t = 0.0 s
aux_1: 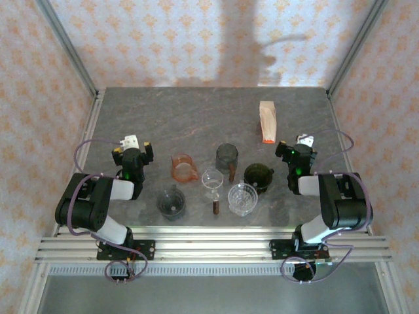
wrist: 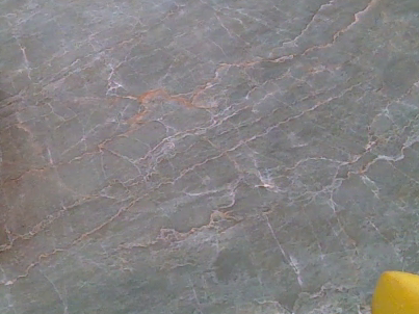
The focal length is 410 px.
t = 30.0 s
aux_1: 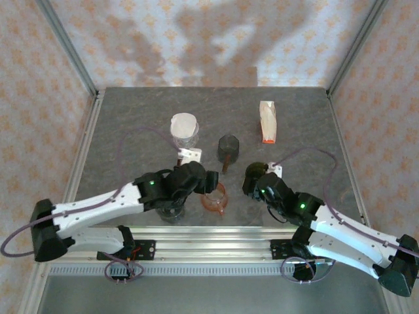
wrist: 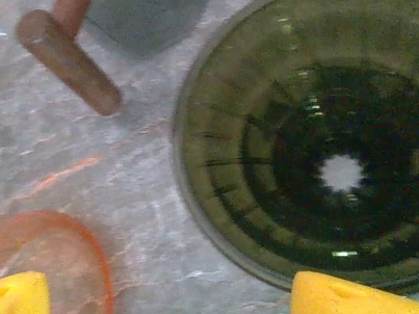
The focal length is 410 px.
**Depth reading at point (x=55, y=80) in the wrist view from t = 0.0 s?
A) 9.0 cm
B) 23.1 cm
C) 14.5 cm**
B

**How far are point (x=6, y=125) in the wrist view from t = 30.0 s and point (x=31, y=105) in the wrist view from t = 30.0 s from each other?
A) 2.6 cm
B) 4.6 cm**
A

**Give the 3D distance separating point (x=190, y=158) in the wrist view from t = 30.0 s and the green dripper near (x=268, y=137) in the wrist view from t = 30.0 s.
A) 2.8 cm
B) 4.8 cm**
B

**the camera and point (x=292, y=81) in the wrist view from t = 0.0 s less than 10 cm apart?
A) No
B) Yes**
A

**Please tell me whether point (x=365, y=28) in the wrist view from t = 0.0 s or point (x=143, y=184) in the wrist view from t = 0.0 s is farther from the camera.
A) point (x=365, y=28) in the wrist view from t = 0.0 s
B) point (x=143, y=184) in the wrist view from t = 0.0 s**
A

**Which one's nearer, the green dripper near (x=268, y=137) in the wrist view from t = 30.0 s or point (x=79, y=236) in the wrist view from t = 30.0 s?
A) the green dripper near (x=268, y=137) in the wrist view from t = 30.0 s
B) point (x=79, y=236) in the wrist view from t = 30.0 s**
A

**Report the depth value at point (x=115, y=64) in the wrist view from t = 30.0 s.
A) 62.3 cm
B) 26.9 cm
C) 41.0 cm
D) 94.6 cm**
B

